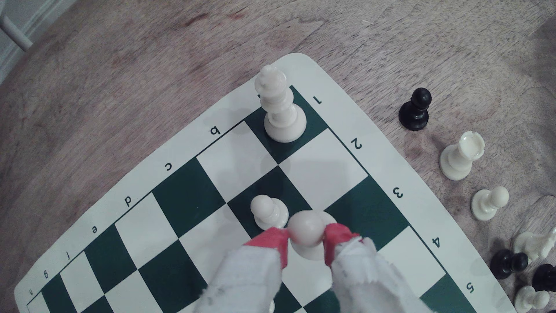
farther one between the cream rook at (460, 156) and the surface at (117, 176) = surface at (117, 176)
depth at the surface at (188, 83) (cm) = 23.6
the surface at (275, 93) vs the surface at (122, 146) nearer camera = surface at (275, 93)
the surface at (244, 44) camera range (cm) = 23.9
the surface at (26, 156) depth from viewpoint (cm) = 24.4
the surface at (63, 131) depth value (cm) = 24.3
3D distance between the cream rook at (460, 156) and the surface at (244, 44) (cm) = 16.2
